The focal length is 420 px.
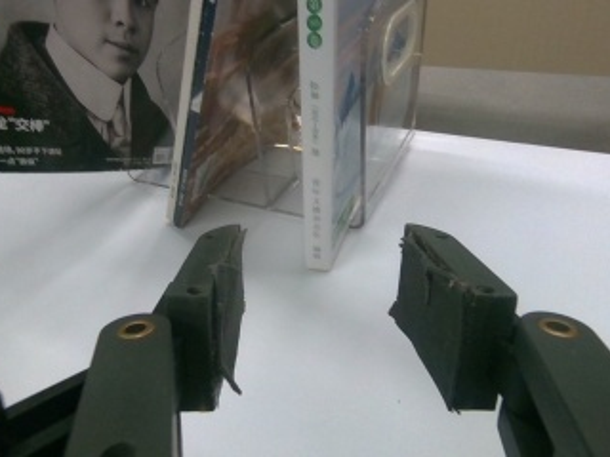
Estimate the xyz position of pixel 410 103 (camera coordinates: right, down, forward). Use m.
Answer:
(0.094, -0.111, 0.374)

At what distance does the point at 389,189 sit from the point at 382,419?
0.195m

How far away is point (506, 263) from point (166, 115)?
264 millimetres

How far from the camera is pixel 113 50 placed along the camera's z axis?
276 mm

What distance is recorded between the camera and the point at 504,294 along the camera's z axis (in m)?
0.072

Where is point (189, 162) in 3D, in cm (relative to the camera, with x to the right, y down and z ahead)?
(-7.8, -4.5, 27.8)

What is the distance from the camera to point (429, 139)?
1.316 feet

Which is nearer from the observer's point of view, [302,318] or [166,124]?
[302,318]

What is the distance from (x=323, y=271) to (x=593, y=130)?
73.26 inches

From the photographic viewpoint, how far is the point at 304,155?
0.722ft

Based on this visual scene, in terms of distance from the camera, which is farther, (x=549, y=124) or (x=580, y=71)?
(x=549, y=124)

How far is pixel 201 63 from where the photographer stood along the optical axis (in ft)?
0.725

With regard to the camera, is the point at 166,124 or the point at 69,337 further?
the point at 166,124

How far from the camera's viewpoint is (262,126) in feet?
1.196

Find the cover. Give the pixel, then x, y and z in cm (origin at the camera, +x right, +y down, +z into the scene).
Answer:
(54, 84), at (-16.6, -9.5, 26.5)

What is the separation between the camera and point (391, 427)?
0.634 ft

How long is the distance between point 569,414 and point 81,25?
0.314m

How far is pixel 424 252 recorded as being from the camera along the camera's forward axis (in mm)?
91
